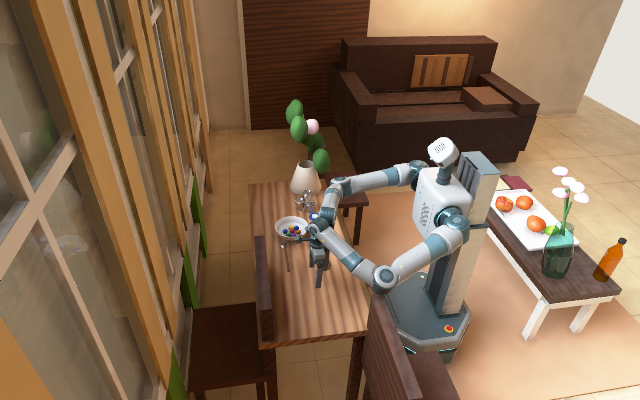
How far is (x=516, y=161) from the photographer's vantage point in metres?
4.459

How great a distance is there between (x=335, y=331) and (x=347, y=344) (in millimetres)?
854

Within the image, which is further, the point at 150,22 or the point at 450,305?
the point at 450,305

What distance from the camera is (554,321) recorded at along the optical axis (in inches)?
106.85

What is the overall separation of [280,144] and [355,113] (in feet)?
3.794

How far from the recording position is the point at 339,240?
1671 mm

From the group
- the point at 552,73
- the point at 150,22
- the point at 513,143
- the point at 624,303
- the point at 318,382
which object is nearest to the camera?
the point at 150,22

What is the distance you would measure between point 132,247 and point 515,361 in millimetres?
2288

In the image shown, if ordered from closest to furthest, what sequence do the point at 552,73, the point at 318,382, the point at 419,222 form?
the point at 419,222, the point at 318,382, the point at 552,73

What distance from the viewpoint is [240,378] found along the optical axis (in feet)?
6.072

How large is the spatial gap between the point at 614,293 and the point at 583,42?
12.734 feet

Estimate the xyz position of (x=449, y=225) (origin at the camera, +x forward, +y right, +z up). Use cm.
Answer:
(177.2, 55.6, -10.9)

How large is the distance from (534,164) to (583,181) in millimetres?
482

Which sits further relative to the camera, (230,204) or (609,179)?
(609,179)

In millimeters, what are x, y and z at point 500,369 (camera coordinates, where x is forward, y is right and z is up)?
(2418, 1057, -993)

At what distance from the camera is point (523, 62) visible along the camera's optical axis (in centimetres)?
501.1

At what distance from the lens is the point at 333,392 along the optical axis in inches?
90.17

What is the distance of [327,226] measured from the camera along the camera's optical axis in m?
1.715

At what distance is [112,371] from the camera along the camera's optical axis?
101.0 centimetres

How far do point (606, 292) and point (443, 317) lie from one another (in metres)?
0.935

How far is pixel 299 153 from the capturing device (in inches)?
175.02

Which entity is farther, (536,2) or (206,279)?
(536,2)

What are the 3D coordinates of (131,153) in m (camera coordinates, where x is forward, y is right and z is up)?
(1.242, -0.567, 0.140)
